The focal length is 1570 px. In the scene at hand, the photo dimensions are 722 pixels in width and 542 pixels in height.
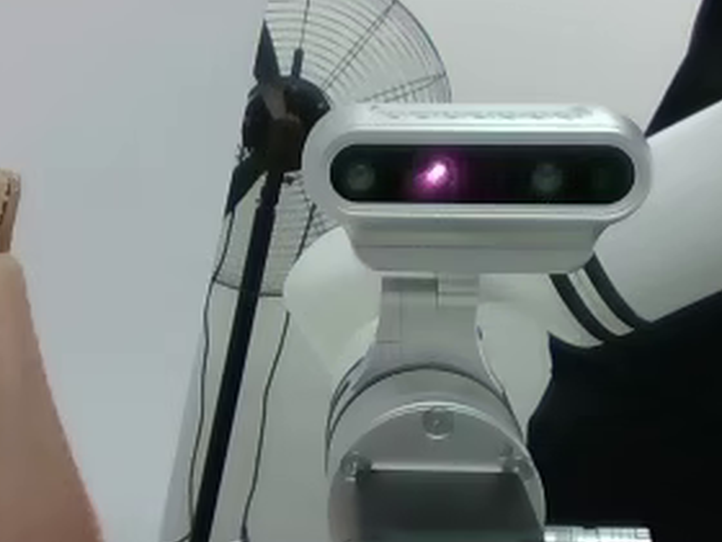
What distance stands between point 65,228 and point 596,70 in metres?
2.112

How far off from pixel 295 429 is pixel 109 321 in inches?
83.72

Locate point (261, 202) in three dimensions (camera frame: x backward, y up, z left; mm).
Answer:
(-2851, 125, 180)

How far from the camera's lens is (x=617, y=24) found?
2823mm

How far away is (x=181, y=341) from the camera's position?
2.724 ft

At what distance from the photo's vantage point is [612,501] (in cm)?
104.7

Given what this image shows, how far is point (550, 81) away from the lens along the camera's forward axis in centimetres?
280.8

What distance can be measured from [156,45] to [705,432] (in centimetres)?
42.7

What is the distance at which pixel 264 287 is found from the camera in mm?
2905

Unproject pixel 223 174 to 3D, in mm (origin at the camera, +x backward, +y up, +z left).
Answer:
(-821, 51, 72)

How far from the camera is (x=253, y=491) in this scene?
2.951 meters

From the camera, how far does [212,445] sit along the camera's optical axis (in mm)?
2919

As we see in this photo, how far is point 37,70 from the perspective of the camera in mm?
801

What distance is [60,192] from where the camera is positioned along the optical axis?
810mm

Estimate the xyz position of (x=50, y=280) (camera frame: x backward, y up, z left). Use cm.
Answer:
(-81.4, -0.4, 16.3)

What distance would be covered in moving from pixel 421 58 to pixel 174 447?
199.5cm
